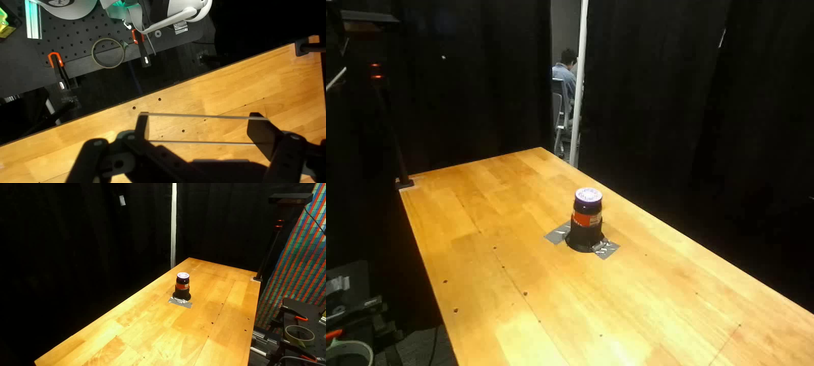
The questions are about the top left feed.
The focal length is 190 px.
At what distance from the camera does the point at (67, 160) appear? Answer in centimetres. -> 56cm.
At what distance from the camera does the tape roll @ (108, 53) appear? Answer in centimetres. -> 53cm.
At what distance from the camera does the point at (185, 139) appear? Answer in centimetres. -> 61cm.
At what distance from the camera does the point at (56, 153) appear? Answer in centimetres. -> 56cm.
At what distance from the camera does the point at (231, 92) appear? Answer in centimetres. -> 59cm.
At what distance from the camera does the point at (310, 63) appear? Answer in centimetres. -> 61cm.
